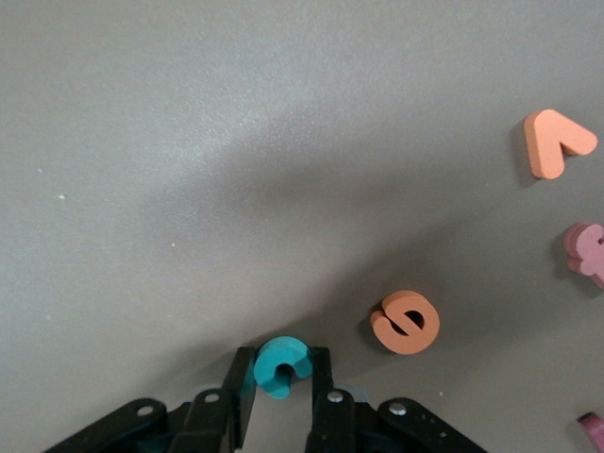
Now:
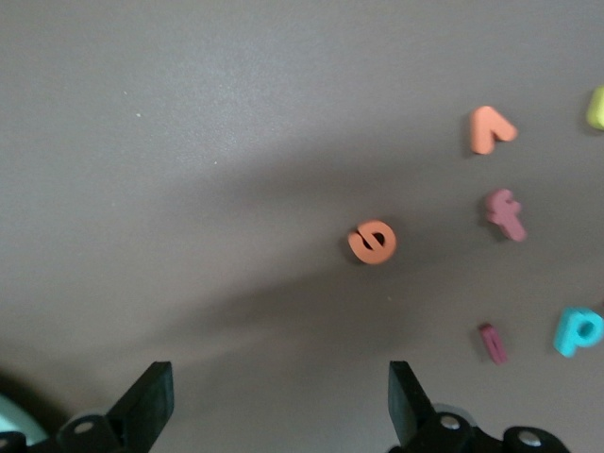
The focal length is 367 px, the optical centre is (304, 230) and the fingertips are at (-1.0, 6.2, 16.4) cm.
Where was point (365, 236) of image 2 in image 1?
[395, 318]
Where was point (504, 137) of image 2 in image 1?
[579, 149]
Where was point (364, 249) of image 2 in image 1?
[396, 336]
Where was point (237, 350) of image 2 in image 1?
out of view
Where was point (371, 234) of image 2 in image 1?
[402, 314]
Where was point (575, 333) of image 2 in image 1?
out of view
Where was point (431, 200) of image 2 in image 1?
[482, 252]
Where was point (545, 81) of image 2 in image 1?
out of view
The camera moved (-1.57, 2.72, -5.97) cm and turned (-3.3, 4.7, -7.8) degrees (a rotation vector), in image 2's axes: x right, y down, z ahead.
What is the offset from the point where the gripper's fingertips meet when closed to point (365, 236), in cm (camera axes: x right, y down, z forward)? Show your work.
In image 1: (395, 318)
Lens distortion: small
Corrected for the turn = (395, 318) rotated by (3.3, -4.7, 7.8) degrees = (352, 304)
Parallax in y = 304 − 236 = 68 px
Pixels from centre = 304 − 230 = 74 px
Depth = (focal length × move down − pixels from centre × move ahead) / parallax = (367 × 2.72 − 74 × (-5.97)) / 68 = (998.24 − (-441.78)) / 68 = 1440.02 / 68 = 21.2 cm
Right of the camera = (x − centre x) × depth / focal length = (365 − 304) × 21.2 / 367 = 3.5 cm
Down from the camera = (y − centre y) × depth / focal length = (236 − 230) × 21.2 / 367 = 0.3 cm
From the fingertips = (right, down, depth) − fingertips = (3.5, 0.3, 21.2) − (-1.0, 6.2, 16.4) = (4.5, -5.9, 4.8) cm
Between the fingers? no
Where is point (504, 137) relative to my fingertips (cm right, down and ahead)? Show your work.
In image 1: (579, 149)
Lens distortion: small
Corrected for the turn = (579, 149) rotated by (3.3, -4.7, 7.8) degrees = (547, 166)
Parallax in x = 547 − 504 = 43 px
Pixels from centre = 547 − 304 = 243 px
Depth = (focal length × move right − pixels from centre × move ahead) / parallax = (367 × (-1.57) − 243 × (-5.97)) / 43 = (-576.19 − (-1450.71)) / 43 = 874.52 / 43 = 20.3 cm
Right of the camera = (x − centre x) × depth / focal length = (504 − 304) × 20.3 / 367 = 11.1 cm
Down from the camera = (y − centre y) × depth / focal length = (137 − 230) × 20.3 / 367 = -5.1 cm
From the fingertips = (right, down, depth) − fingertips = (11.1, -5.1, 20.3) − (-1.0, 6.2, 16.4) = (12.1, -11.3, 3.9) cm
Between the fingers? no
